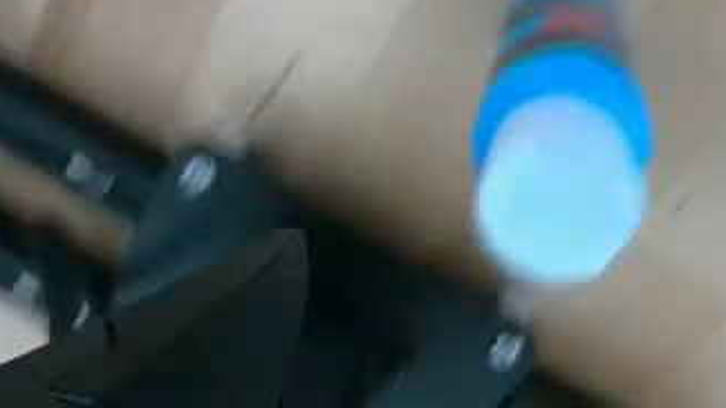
Depth estimate for the surface at x=565, y=310, please.
9.5 in.
Depth estimate for the surface at x=180, y=173, please.
8.6 in.
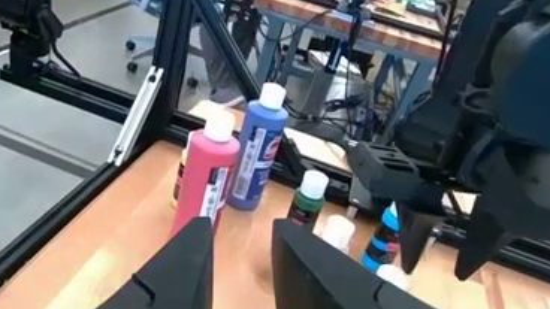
Depth estimate for the surface at x=150, y=108, please.
26.2 in.
Depth estimate for the surface at x=220, y=297, please.
19.1 in.
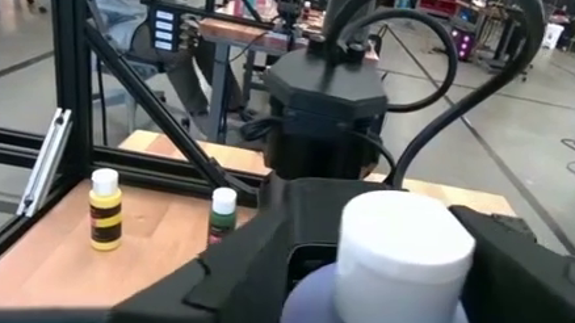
Depth estimate for the surface at x=244, y=28, please.
72.6 in.
Depth estimate for the surface at x=225, y=5, please.
86.1 in.
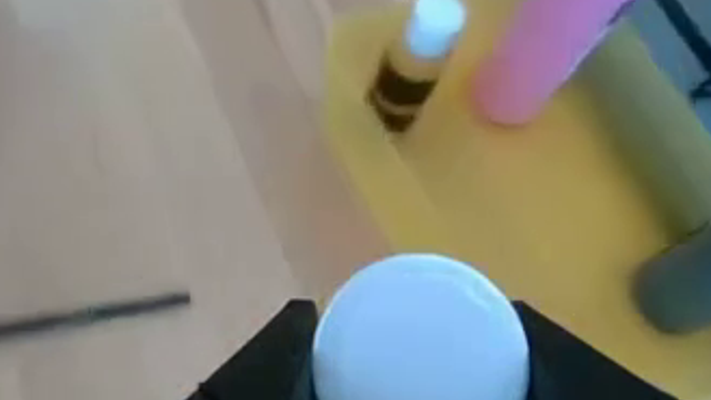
Depth estimate for the surface at x=91, y=208, please.
14.2 in.
Depth estimate for the surface at x=569, y=375, please.
3.1 in.
